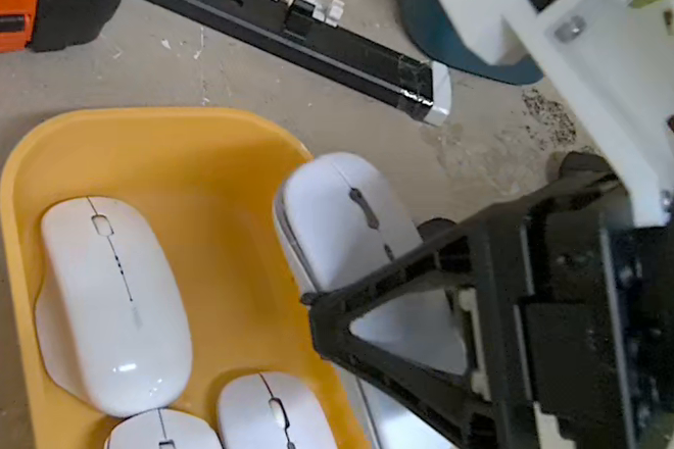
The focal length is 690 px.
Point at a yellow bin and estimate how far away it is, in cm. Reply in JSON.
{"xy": [196, 166], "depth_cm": 38.0}
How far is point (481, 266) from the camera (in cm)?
16.9
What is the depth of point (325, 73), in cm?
50.0
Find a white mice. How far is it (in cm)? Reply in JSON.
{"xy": [114, 341], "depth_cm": 31.0}
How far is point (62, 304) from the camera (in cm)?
31.2
